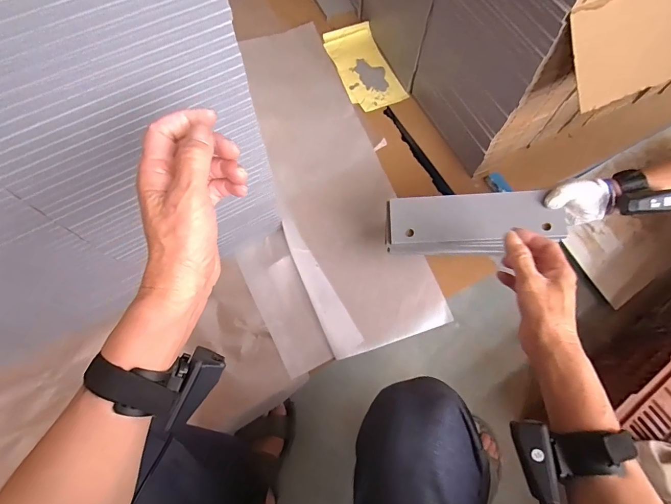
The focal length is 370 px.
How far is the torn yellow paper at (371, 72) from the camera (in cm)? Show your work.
Opposite edges: (344, 27), (384, 108)
True size ~ 22.5 cm
Size in the image = sqrt((384 - 344)**2 + (108 - 27)**2) = 90 px
Depth = focal length * true size / size in the image = 370 * 22.5 / 90 = 92.5 cm
